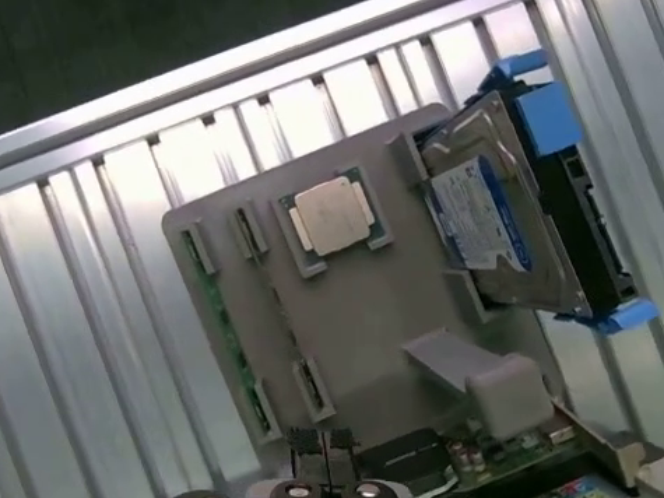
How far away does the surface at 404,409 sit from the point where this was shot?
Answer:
Close to 36.9 centimeters.
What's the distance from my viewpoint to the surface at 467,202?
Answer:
About 30.0 centimeters.
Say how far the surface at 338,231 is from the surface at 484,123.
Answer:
I get 13.3 centimeters.
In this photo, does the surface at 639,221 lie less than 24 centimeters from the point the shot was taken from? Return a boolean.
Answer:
False
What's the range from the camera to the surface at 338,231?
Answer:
About 35.4 centimeters.
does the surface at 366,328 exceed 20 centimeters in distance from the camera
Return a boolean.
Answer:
True
